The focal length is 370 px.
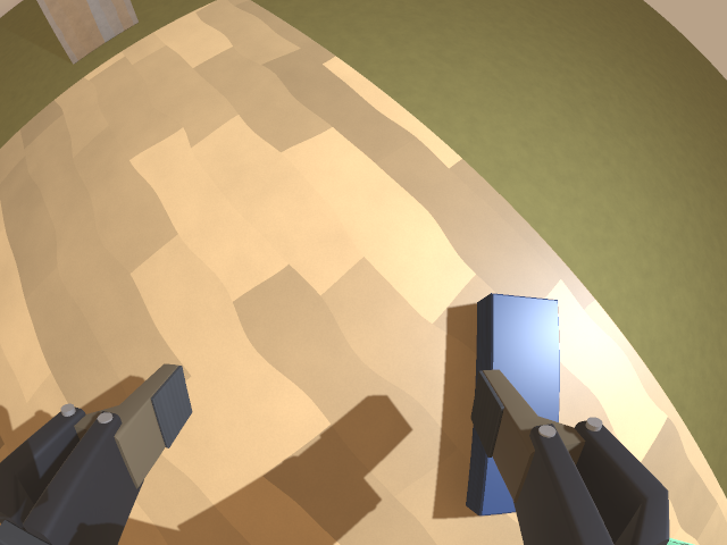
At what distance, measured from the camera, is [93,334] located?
0.457 feet

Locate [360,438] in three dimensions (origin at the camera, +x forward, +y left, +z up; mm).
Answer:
(138, 1, -67)

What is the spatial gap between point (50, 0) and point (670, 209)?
9.870 ft

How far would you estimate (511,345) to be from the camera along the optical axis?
137mm

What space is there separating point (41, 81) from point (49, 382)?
2.187m

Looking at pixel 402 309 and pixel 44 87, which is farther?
pixel 44 87

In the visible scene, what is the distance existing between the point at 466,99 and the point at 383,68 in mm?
351

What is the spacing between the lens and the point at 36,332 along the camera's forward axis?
13.5cm

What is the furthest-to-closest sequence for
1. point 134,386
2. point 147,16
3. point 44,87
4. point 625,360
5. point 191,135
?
1. point 147,16
2. point 44,87
3. point 191,135
4. point 625,360
5. point 134,386

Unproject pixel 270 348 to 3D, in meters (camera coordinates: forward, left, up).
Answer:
(0.146, 0.038, -0.031)

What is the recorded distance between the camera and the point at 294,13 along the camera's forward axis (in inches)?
55.43

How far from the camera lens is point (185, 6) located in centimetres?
141.6

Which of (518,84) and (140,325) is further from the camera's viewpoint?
(518,84)

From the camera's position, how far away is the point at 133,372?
0.447ft

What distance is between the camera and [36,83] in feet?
3.978

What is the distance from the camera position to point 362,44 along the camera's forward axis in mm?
1349

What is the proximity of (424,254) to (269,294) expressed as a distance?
0.234ft
